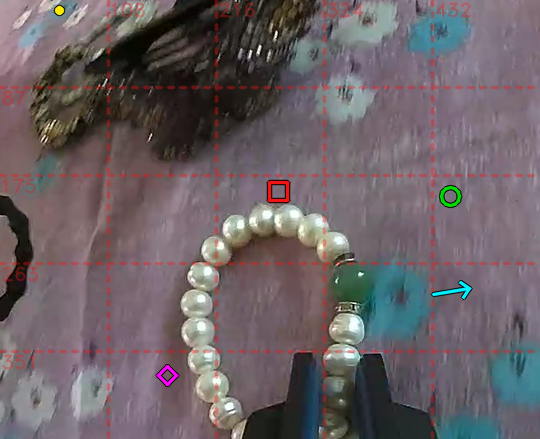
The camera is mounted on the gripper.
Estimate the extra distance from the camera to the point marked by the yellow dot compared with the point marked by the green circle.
15.5 centimetres
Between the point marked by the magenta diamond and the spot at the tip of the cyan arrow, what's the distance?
9.7 centimetres
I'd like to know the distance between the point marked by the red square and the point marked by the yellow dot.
23.9 centimetres
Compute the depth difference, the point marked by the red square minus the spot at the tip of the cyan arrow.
3.7 centimetres
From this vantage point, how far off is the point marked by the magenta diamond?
15.0 centimetres
